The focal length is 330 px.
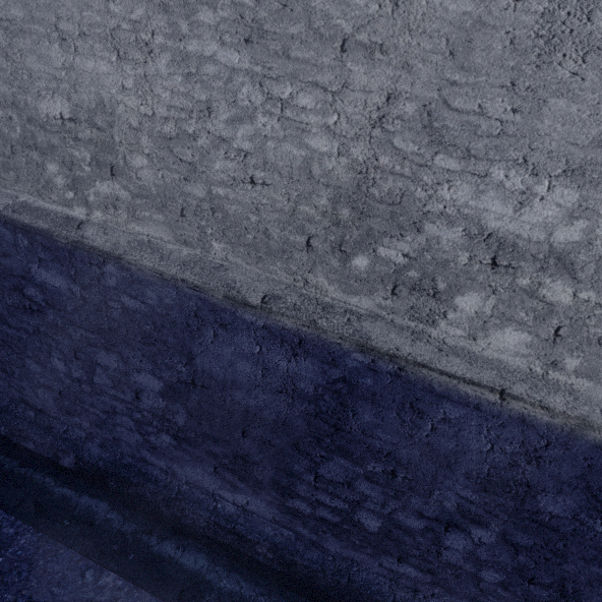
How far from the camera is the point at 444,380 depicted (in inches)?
78.8

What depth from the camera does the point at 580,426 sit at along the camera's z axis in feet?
6.12

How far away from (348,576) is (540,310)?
251 cm

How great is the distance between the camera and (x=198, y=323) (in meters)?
2.40

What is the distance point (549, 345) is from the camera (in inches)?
77.0

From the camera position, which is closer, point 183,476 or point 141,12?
point 141,12

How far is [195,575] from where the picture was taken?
269cm

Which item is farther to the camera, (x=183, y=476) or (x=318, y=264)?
(x=183, y=476)

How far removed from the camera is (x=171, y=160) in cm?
235

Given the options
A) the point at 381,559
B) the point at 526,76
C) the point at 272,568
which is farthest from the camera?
the point at 272,568

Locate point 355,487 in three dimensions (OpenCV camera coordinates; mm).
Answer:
(407, 1393, 2403)

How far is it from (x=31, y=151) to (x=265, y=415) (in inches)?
111

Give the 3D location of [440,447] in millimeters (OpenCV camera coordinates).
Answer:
(920, 966, 2114)

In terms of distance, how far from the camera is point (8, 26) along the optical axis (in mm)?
2464

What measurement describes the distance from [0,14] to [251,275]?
2675 millimetres

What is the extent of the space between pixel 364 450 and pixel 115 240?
2425mm

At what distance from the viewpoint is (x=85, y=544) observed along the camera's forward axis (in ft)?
8.82

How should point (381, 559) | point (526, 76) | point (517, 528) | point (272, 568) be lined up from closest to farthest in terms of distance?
point (526, 76), point (517, 528), point (381, 559), point (272, 568)

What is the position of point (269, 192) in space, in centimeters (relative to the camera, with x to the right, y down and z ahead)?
(-21, -73, 221)

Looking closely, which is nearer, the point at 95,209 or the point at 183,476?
the point at 95,209

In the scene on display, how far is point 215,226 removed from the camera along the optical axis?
2.38 meters

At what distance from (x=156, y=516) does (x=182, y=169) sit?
9.77ft

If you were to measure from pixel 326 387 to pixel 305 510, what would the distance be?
1175 millimetres
